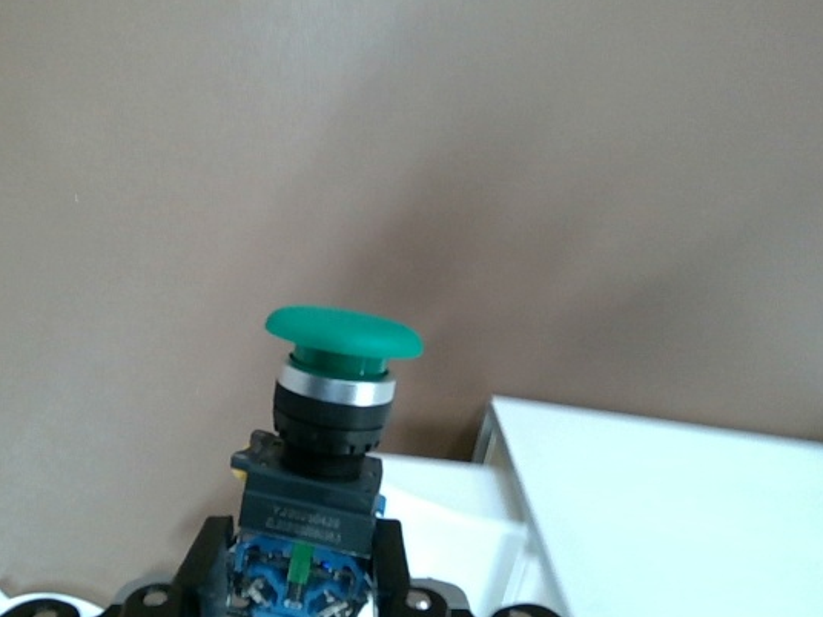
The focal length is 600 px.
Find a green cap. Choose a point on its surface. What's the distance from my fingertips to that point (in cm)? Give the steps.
Where the fingertips would meet: at (305, 554), depth: about 16.4 cm
Green cap: at (346, 344), depth: about 13.8 cm
Forward = object depth - fingertip depth = 13.8 - 16.4 = -2.6 cm
Right of the fingertips: about 1.1 cm
Down from the fingertips: about -5.8 cm
Distance = sqrt(forward^2 + right^2 + down^2) = sqrt((-2.6)^2 + 1.1^2 + (-5.8)^2) = 6.5 cm
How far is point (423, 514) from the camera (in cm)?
36.1
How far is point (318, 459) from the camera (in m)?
0.14
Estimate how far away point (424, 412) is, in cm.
47.1
